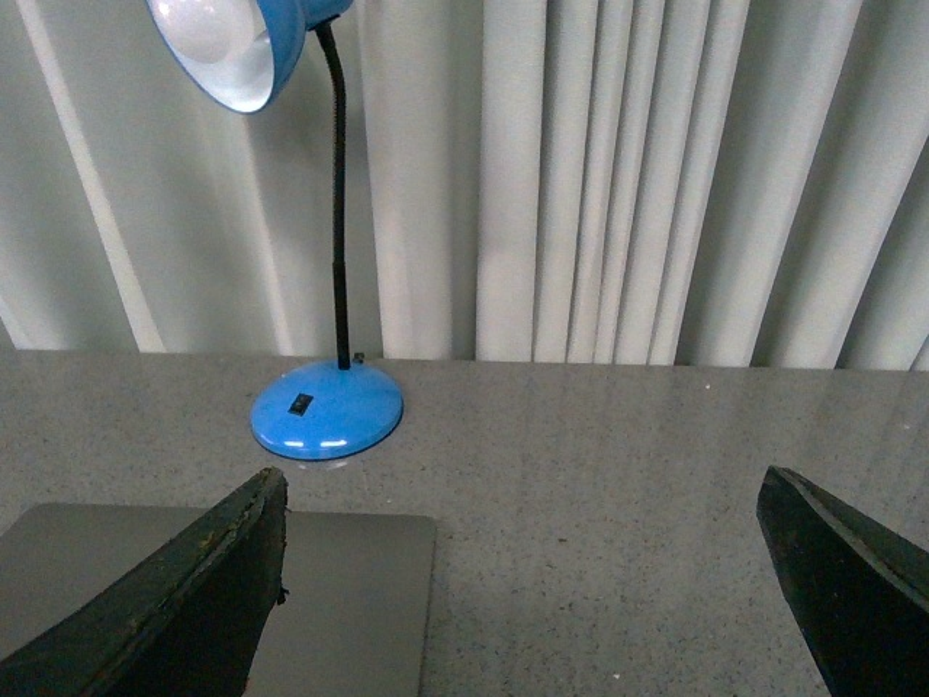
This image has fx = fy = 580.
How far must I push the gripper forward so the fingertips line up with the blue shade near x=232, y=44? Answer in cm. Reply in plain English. Along the tool axis, the blue shade near x=232, y=44 sits beyond the tool tip by 32.6 cm.
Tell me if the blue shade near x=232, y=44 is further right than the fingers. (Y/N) N
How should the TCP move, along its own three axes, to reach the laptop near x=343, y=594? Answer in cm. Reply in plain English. The fingertips will meet the laptop near x=343, y=594 after a gripper-frame move of 8.6 cm to the left, 24.7 cm down and 16.6 cm forward.
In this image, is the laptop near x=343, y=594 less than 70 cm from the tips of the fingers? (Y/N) Y
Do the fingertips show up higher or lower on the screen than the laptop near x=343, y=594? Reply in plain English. In the image, the fingertips appear higher than the laptop near x=343, y=594.
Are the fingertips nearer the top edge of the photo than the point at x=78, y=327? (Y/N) N.
